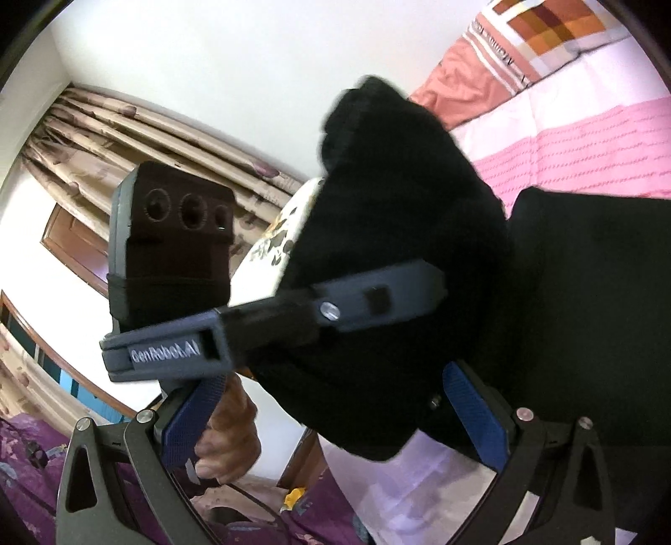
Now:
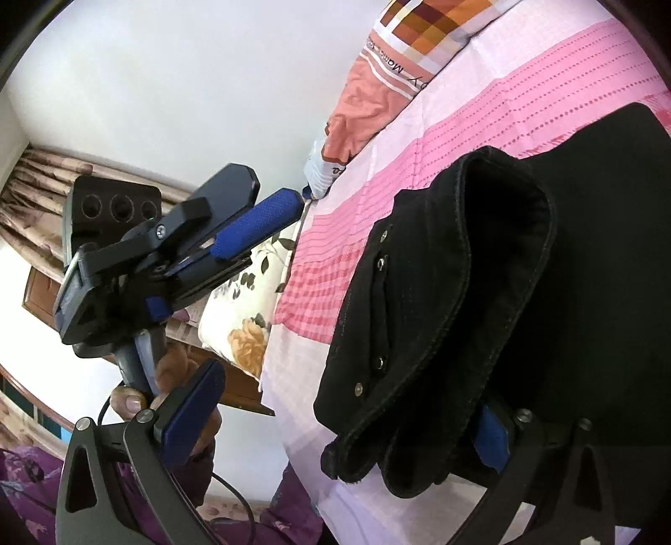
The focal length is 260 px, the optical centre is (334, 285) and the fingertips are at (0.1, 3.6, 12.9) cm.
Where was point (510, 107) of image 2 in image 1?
[640, 139]
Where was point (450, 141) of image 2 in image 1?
[574, 151]
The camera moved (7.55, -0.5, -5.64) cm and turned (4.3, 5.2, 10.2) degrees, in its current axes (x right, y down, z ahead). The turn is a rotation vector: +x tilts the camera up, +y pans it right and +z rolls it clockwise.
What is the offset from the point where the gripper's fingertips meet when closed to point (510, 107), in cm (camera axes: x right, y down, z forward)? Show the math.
Match in image 1: (640, 139)
Lens distortion: too large to triangulate
Depth by eye ≈ 15.5 cm
Right of the camera ≈ 16.3 cm
Down from the camera ≈ -16.5 cm
Offset = (right, down, depth) − fingertips = (16.3, -16.5, 15.5) − (0.1, 3.6, 12.9) = (16.2, -20.1, 2.6) cm
Would the fingertips close on that exact spot? no
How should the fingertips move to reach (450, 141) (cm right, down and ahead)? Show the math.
Match in image 1: (574, 151)
Lens distortion: too large to triangulate
Depth by eye ≈ 23.7 cm
Right of the camera ≈ 13.0 cm
Down from the camera ≈ -16.1 cm
Offset = (right, down, depth) − fingertips = (13.0, -16.1, 23.7) − (0.1, 3.6, 12.9) = (12.9, -19.7, 10.8) cm
Would the fingertips close on that exact spot? no
